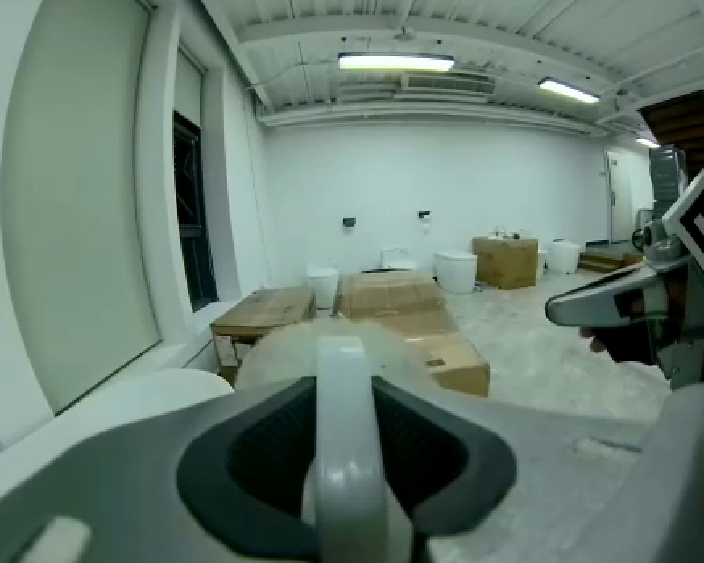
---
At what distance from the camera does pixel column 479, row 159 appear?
10.5 ft
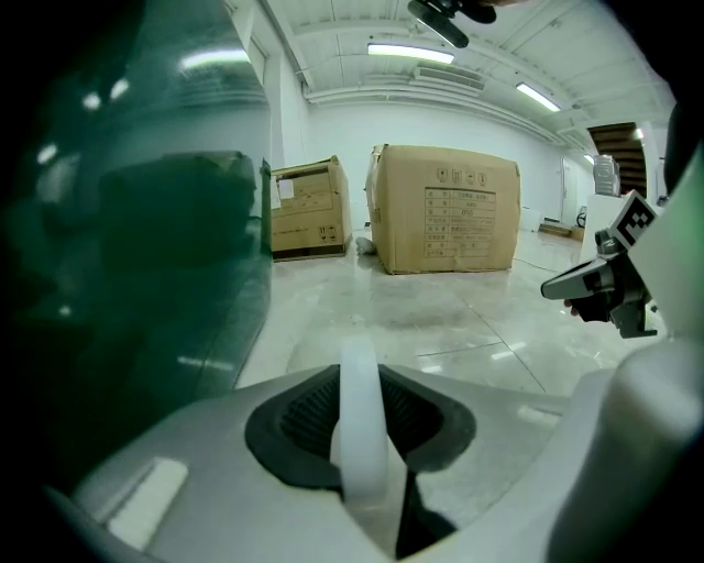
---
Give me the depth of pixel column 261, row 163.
0.9 ft
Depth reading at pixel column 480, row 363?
0.7 ft
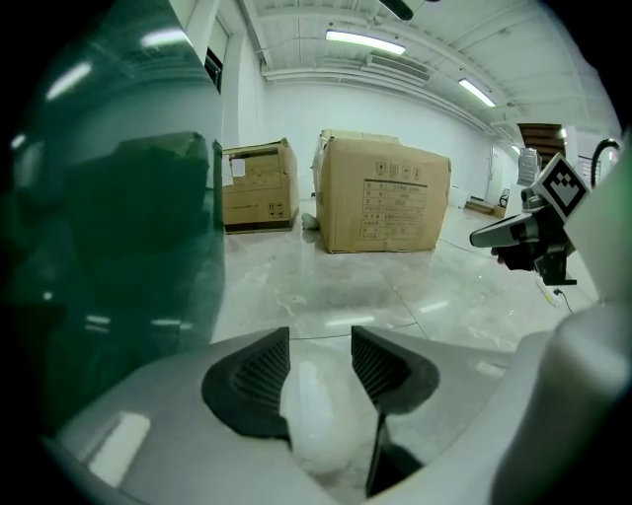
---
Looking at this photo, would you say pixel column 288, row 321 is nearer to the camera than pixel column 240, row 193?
Yes
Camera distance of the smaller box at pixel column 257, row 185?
2.5 ft
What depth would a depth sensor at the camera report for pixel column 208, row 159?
0.8 ft
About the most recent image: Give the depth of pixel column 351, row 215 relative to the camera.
1.8 ft
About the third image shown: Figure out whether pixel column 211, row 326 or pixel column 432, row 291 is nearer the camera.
Pixel column 211, row 326
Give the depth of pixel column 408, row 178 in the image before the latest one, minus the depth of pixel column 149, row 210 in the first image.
-1.8 ft
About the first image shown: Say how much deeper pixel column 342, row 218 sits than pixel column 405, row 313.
6.9 ft
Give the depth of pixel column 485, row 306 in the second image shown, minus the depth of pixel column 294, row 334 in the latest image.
0.2 ft
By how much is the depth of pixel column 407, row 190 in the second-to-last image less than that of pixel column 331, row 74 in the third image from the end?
6.1 ft
